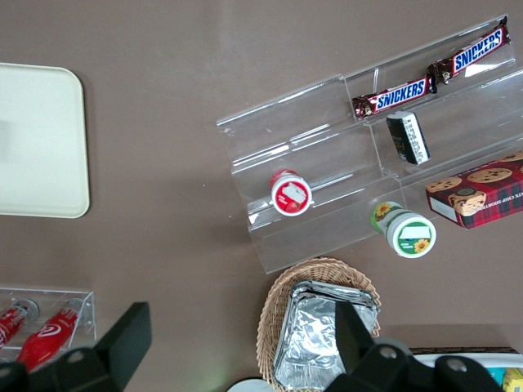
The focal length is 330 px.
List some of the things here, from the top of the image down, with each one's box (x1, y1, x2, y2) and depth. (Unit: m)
1. clear plastic tray: [217, 18, 523, 273], 0.576 m
2. brown chocolate bar: [352, 74, 436, 120], 0.498 m
3. white red-lidded jar: [270, 169, 312, 216], 0.407 m
4. white green-lidded jar: [371, 202, 436, 258], 0.367 m
5. wicker basket: [257, 257, 381, 392], 0.610 m
6. silver foil package: [274, 281, 379, 390], 0.563 m

